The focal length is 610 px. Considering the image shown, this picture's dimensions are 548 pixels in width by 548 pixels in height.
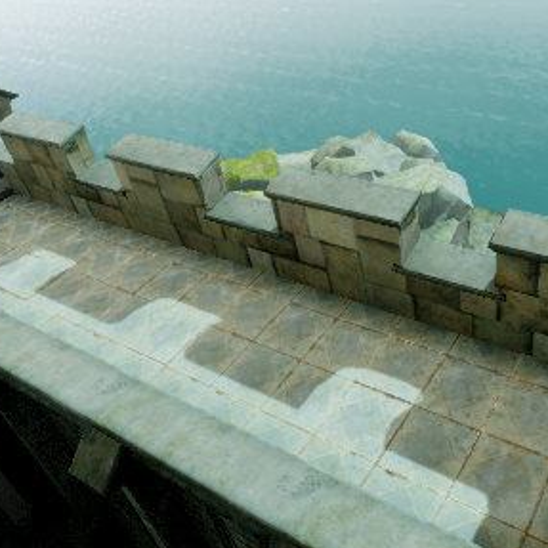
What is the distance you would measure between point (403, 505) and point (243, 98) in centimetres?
7281

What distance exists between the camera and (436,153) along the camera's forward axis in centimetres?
3759

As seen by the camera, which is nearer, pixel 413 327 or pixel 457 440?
pixel 457 440

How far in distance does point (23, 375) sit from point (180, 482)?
2892 mm

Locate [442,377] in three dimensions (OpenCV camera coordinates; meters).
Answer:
(2.30, 1.40, 8.07)

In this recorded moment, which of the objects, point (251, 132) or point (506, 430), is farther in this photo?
point (251, 132)

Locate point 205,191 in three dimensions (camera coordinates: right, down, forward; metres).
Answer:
(-1.11, -1.39, 10.54)

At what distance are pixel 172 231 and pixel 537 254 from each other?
7056mm

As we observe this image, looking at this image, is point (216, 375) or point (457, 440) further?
point (216, 375)

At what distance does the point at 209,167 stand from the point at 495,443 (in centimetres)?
626

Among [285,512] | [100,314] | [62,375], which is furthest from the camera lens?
[100,314]

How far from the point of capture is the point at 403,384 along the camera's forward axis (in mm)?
8100

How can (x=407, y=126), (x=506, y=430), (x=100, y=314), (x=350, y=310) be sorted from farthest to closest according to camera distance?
1. (x=407, y=126)
2. (x=100, y=314)
3. (x=350, y=310)
4. (x=506, y=430)

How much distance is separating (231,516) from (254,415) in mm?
1387

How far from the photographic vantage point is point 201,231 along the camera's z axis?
11.2 m

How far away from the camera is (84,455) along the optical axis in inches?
329

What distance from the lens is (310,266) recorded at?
32.3 ft

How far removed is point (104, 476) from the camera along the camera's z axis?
318 inches

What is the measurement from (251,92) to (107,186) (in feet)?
222

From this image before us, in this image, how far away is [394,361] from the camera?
8459 millimetres

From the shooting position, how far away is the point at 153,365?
9.50 meters

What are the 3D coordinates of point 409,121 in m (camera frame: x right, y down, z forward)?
(14.13, -15.72, 61.65)

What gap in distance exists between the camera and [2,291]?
39.5 ft
